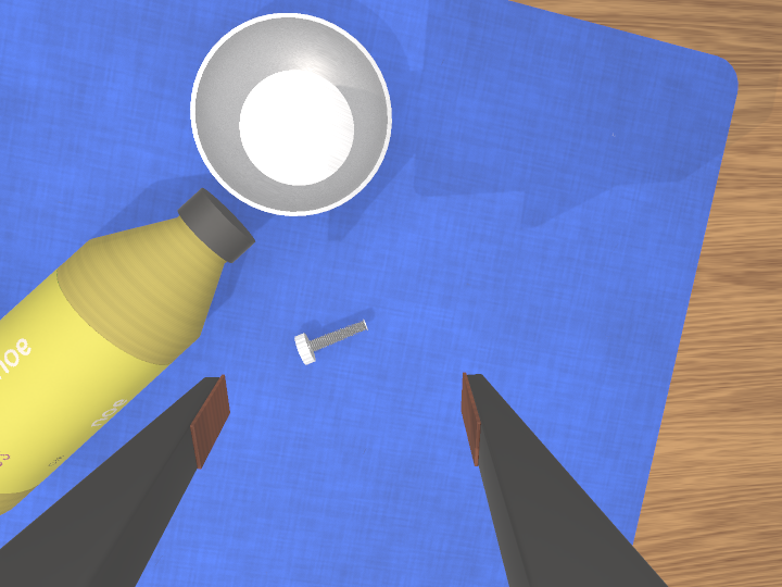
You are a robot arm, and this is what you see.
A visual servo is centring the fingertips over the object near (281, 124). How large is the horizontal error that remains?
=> 10 centimeters
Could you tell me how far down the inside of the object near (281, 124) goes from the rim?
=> 2 centimeters
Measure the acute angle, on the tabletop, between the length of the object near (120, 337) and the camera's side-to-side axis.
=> 42 degrees
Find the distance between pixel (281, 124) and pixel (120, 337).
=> 11 centimeters
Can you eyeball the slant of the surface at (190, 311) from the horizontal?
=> 62 degrees
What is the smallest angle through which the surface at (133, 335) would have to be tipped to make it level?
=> 29 degrees
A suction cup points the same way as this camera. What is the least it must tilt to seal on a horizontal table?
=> 7 degrees
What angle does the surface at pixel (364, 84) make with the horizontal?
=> 53 degrees
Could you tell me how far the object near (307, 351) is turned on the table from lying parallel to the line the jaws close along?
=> 21 degrees
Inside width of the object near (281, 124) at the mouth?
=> 8 centimeters
